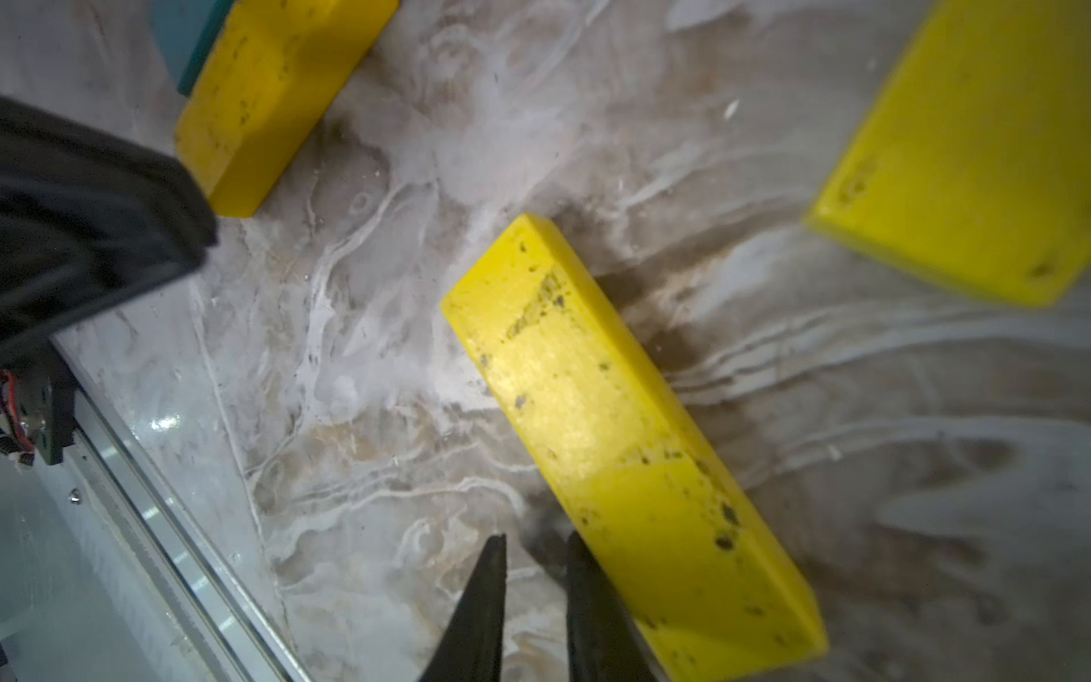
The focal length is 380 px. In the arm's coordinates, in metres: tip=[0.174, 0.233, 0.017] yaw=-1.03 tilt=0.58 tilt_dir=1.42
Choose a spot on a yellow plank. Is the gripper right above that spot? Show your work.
Yellow plank: pixel (956, 192)
Going straight down, the gripper lands at: (548, 545)
Error right in the image ≈ 0.064 m
Error up in the image ≈ 0.074 m
Image right, in the arm's axes = (cos(yaw), sin(yaw)) = (cos(-1.03), sin(-1.03)) = (0.515, -0.857)
Image up, in the arm's axes = (-sin(yaw), cos(yaw)) = (0.857, 0.515)
Move = error right * image right + error up * image up = 0.064 * (0.515, -0.857) + 0.074 * (0.857, 0.515) = (0.096, -0.017) m
Goal = tip + move = (0.174, 0.233) + (0.096, -0.017) = (0.270, 0.216) m
Distance to move = sqrt(0.096^2 + (-0.017)^2) = 0.097 m
Lined up (within 0.02 m)? 0.097 >= 0.02, so no
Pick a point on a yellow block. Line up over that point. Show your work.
Yellow block: pixel (290, 48)
Going straight down, the gripper lands at: (548, 545)
Error right in the image ≈ -0.064 m
Error up in the image ≈ 0.119 m
Image right, in the arm's axes = (cos(yaw), sin(yaw)) = (cos(-1.03), sin(-1.03)) = (0.515, -0.857)
Image up, in the arm's axes = (-sin(yaw), cos(yaw)) = (0.857, 0.515)
Move = error right * image right + error up * image up = -0.064 * (0.515, -0.857) + 0.119 * (0.857, 0.515) = (0.069, 0.116) m
Goal = tip + move = (0.174, 0.233) + (0.069, 0.116) = (0.243, 0.349) m
Distance to move = sqrt(0.069^2 + 0.116^2) = 0.135 m
Already lined up (within 0.02 m)? 0.135 >= 0.02, so no
